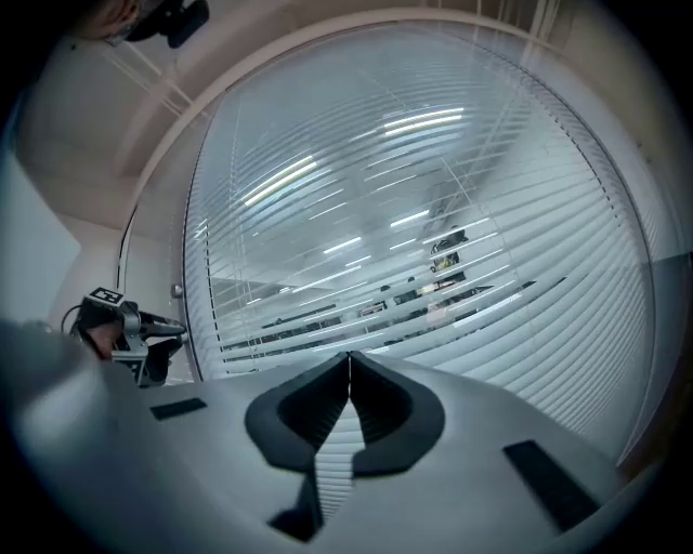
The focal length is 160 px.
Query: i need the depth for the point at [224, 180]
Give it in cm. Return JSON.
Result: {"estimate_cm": 31.5}
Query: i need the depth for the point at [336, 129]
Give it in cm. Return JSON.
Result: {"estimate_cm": 25.1}
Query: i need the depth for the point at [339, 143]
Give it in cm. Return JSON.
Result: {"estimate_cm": 24.7}
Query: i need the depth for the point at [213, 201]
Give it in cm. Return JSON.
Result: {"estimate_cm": 31.7}
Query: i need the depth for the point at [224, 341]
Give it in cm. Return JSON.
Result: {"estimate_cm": 25.7}
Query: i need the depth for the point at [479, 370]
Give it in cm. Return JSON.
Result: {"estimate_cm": 14.2}
